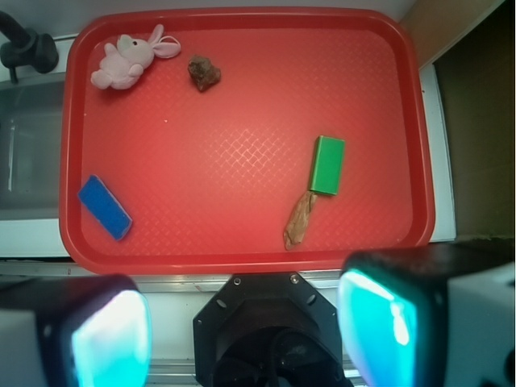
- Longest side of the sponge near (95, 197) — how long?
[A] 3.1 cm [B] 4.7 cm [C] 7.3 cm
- C
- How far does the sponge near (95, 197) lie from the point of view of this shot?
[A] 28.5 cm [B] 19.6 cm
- A
